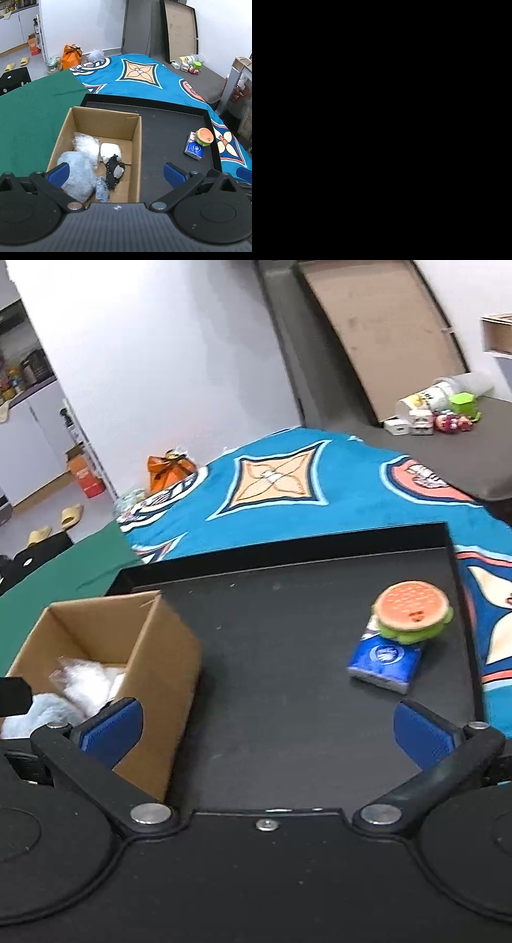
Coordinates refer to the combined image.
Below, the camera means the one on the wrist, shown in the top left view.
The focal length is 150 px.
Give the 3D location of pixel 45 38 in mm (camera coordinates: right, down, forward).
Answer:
(-786, -893, 1087)

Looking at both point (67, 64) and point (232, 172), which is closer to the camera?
point (232, 172)

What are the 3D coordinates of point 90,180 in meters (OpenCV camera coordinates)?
(-0.060, 0.094, 0.230)

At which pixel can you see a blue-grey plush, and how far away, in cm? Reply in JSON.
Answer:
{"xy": [77, 174], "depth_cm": 22.4}

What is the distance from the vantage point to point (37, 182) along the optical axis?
0.232 ft

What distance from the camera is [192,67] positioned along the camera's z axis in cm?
74.0

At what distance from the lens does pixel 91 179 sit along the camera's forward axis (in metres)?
0.231

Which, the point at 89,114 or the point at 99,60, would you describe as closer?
the point at 89,114

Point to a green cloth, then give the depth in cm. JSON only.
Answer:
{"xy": [12, 124], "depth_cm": 38.2}

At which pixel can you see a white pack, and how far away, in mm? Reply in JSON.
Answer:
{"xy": [111, 152], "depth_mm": 314}

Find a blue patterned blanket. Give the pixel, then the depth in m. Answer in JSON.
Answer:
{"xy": [138, 77], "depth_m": 0.585}

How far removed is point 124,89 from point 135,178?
0.359 m

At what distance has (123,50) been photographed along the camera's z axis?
1.715 m

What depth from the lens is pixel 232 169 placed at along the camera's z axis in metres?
0.357

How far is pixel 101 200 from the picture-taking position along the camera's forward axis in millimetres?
238

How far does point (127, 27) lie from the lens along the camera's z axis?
1.438 meters

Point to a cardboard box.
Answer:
(136, 141)

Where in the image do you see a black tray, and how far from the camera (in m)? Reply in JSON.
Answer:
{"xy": [168, 128], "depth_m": 0.427}

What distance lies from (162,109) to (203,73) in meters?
0.582

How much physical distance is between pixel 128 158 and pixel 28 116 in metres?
0.361

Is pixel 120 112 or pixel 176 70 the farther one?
pixel 176 70

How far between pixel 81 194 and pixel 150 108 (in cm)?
33.8

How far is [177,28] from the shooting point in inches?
29.05
